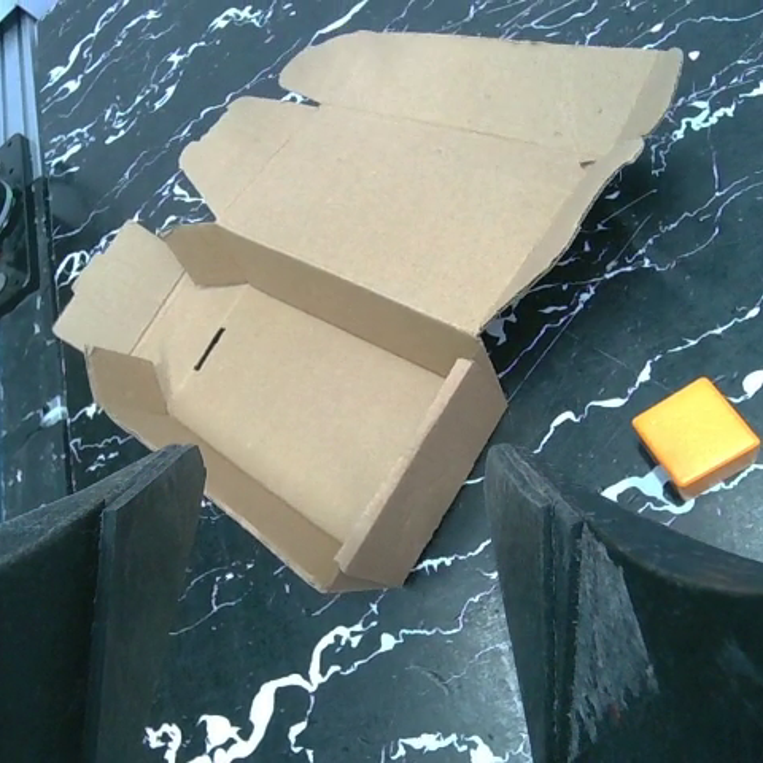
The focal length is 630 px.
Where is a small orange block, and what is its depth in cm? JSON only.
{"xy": [695, 433], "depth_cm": 20.6}
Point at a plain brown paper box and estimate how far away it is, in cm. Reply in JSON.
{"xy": [293, 334], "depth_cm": 33.9}
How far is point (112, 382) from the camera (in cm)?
32.5
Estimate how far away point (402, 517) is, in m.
0.238
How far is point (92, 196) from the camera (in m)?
0.492
